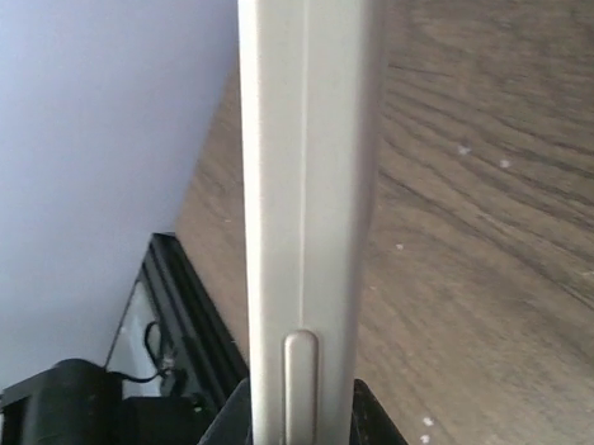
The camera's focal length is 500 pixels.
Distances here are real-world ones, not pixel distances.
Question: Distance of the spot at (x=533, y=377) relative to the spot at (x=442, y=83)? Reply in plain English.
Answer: They're about 16 cm apart.

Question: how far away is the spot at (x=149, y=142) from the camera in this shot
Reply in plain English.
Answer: That's 61 cm.

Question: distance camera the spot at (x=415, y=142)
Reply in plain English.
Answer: That's 28 cm.

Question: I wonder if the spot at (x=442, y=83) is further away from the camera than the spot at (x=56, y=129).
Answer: No

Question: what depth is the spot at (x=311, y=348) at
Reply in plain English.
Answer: Somewhere near 5 cm.

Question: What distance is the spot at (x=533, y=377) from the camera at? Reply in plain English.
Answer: Around 20 cm.

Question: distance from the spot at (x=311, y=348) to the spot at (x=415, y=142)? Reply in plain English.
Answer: 25 cm

